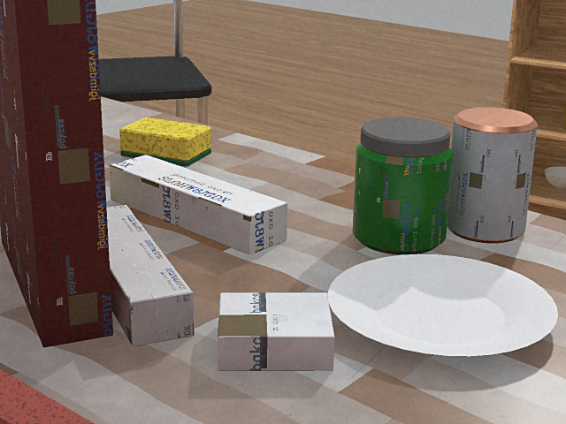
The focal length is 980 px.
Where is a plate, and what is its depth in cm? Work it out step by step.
Position in the image: (442, 305)
Opposite edges: (328, 293), (557, 317)
Span in pixels = sqrt((557 - 328)^2 + (317 - 293)^2) = 230 px
True span ≈ 17.1 cm
Depth = focal length * true span / span in pixels = 980 * 17.1 / 230 = 72.9 cm
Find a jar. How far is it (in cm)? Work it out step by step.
Position in the image: (402, 185)
Opposite edges: (399, 254), (405, 118)
Span in pixels = sqrt((405 - 399)^2 + (254 - 118)^2) = 136 px
True span ≈ 12.5 cm
Depth = focal length * true span / span in pixels = 980 * 12.5 / 136 = 90.1 cm
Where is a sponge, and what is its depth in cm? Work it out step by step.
Position in the image: (166, 140)
Opposite edges: (120, 135), (209, 148)
Span in pixels = sqrt((209 - 120)^2 + (148 - 135)^2) = 90 px
True span ≈ 10.1 cm
Depth = focal length * true span / span in pixels = 980 * 10.1 / 90 = 110.0 cm
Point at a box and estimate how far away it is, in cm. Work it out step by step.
Position in the image: (275, 332)
Opposite edges: (218, 331), (332, 331)
Span in pixels = 332 - 218 = 114 px
True span ≈ 7.8 cm
Depth = focal length * true span / span in pixels = 980 * 7.8 / 114 = 67.1 cm
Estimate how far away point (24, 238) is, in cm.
71.7
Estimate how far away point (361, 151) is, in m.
0.854
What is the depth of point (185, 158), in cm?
107.6
